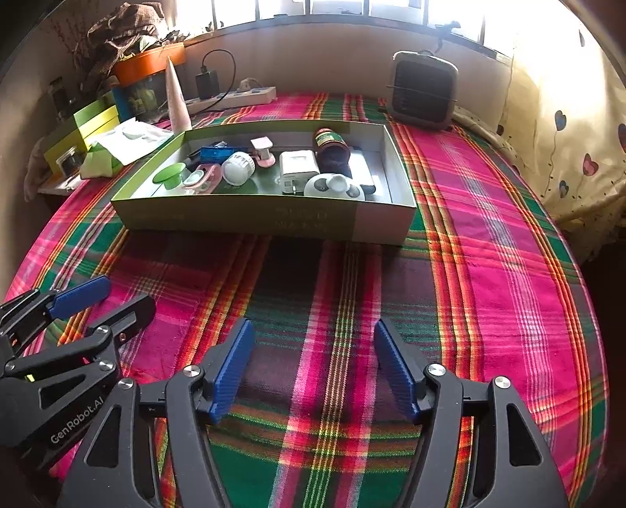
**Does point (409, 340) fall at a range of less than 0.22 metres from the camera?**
yes

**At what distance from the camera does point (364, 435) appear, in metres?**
0.090 metres

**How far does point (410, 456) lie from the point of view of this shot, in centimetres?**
8.0 centimetres

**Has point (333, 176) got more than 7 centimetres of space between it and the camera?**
yes

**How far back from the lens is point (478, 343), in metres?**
0.113 metres

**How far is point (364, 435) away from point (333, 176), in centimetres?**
16.2 centimetres

